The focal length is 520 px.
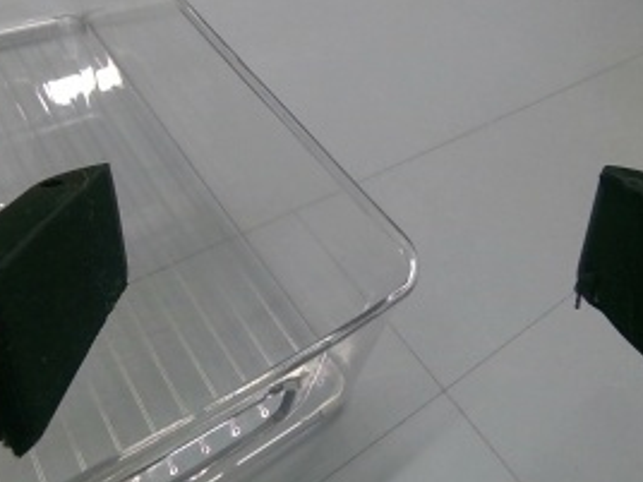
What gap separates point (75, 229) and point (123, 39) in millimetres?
214

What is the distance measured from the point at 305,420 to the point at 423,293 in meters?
0.068

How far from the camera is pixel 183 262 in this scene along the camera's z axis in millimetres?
193

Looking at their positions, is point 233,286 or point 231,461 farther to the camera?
point 233,286

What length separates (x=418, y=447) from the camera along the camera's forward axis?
16.8 centimetres

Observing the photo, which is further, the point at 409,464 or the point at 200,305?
the point at 200,305

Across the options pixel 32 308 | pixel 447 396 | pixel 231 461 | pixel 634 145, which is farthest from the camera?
pixel 634 145

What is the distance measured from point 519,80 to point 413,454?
8.90 inches

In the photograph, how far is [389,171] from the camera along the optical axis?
0.239 meters

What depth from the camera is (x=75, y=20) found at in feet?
0.910

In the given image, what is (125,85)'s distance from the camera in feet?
0.821

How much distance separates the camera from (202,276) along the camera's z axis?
0.628ft

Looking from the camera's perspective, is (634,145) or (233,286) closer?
(233,286)

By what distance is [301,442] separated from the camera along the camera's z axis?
164 millimetres

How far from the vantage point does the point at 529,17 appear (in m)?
0.346

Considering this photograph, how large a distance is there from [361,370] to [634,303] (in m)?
0.109

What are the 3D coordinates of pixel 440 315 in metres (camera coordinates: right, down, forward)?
(0.045, 0.028, 0.197)

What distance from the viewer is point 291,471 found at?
0.520 ft

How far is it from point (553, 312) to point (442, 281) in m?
0.045

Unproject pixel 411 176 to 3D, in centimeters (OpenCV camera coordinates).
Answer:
(4.1, -3.0, 23.9)

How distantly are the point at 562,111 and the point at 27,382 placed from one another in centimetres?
29.3

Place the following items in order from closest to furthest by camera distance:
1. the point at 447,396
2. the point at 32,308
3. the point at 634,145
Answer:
the point at 32,308 → the point at 447,396 → the point at 634,145

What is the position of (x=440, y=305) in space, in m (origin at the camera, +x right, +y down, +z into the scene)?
(0.045, 0.025, 0.199)
